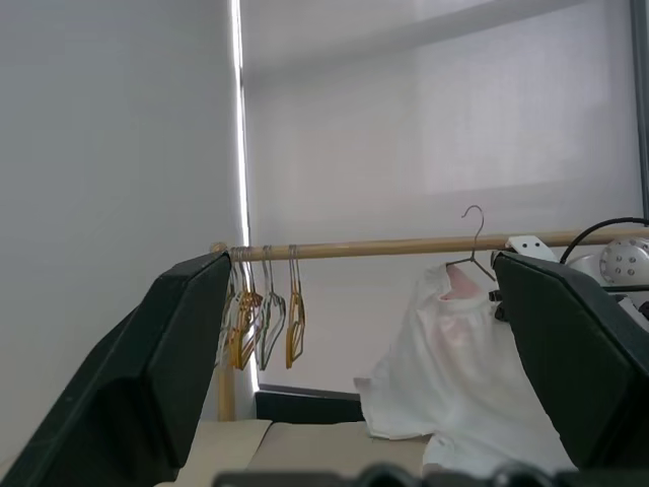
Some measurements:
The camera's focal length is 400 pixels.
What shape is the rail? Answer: A long, straight rod
How far away from the viewer does the point at (139, 348) sit? Answer: roughly 0.064 metres
Order the point at (569, 50) and the rail at (385, 247) by distance to the camera: which is closest? Answer: the rail at (385, 247)
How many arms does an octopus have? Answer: Eight arms
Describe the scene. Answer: Two dark gripper fingers frame a wooden clothes rail in front of a pale window blind. Several empty hangers are bunched on the left of the rail, and a white garment hangs from a hanger on the right. Part of a white device with a black cable is visible at the right edge.
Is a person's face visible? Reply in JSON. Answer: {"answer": "no"}
